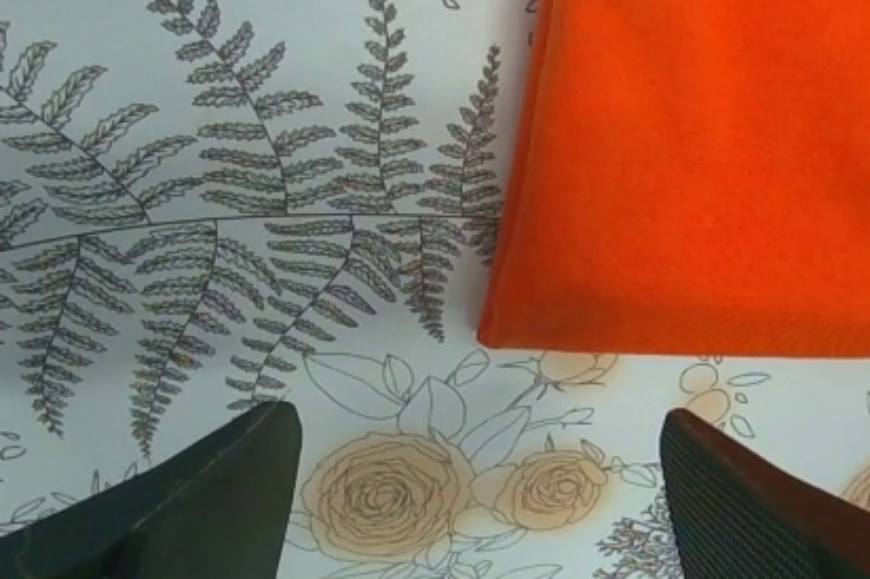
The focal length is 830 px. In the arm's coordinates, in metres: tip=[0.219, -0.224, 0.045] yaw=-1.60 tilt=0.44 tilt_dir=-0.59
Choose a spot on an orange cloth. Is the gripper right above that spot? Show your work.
Orange cloth: at (849, 96)
Going straight down, the gripper lands at: (437, 340)
Offset right in the picture: about 0.075 m
Offset up in the picture: about 0.052 m
Picture right, in the arm's axes = (cos(yaw), sin(yaw)) = (cos(-1.60), sin(-1.60)) = (-0.029, -1.000)
Picture up, in the arm's axes = (-sin(yaw), cos(yaw)) = (1.000, -0.029)
Move = offset right * picture right + offset up * picture up = 0.075 * (-0.029, -1.000) + 0.052 * (1.000, -0.029) = (0.050, -0.077) m
Target = tip + move = (0.219, -0.224) + (0.050, -0.077) = (0.269, -0.301) m
Length of the move = sqrt(0.050^2 + (-0.077)^2) = 0.092 m
Lined up (within 0.02 m)? 0.092 >= 0.02, so no
